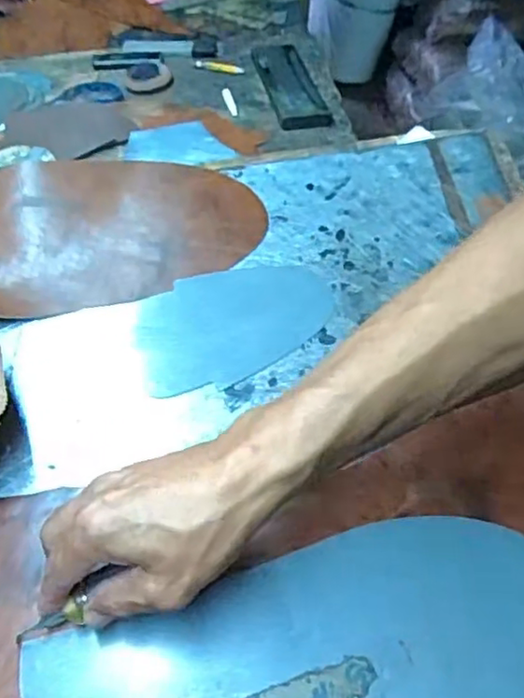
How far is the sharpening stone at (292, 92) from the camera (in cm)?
70.4
